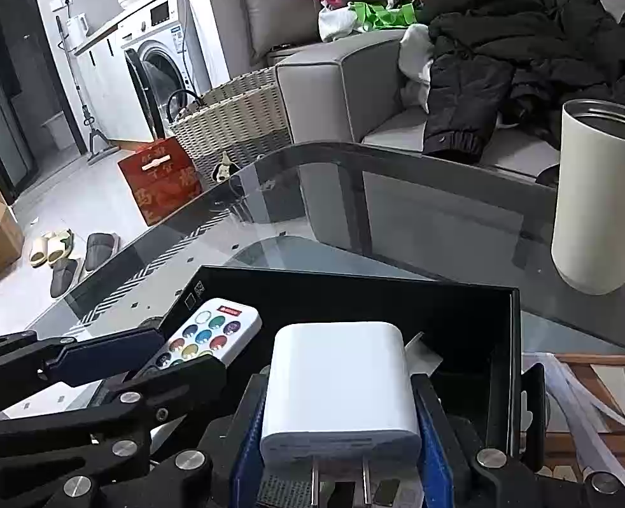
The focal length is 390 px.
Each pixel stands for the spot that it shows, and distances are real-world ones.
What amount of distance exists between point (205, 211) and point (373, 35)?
2.255 feet

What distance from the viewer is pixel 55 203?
6.882ft

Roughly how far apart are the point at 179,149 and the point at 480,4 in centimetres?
109.4

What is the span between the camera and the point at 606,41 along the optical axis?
0.505 m

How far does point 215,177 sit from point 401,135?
0.636 meters

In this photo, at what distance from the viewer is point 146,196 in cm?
139.4

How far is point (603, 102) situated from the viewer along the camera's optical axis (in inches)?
8.26

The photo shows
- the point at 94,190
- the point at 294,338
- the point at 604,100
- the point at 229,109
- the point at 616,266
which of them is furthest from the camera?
the point at 94,190

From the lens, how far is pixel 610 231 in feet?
0.663

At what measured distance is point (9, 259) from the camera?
5.230 feet

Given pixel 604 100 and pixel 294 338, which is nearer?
pixel 294 338

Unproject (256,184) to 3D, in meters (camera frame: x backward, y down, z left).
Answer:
(-0.520, -0.094, 0.076)

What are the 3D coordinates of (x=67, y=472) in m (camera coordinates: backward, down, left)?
(-0.073, 0.053, 0.064)

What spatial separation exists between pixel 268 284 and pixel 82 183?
2550 millimetres

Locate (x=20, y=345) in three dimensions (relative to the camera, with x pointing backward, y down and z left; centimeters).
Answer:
(-14.2, 3.9, 13.9)

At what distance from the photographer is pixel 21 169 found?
2.502 m

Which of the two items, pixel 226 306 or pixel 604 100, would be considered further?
pixel 604 100

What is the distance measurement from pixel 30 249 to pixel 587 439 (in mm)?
2218

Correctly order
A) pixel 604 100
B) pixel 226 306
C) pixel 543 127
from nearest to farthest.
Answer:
pixel 226 306 < pixel 604 100 < pixel 543 127

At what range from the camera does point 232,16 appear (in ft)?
3.917

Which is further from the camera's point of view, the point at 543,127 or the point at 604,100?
the point at 543,127

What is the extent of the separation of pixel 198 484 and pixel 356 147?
505mm

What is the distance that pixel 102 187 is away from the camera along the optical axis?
6.697 feet
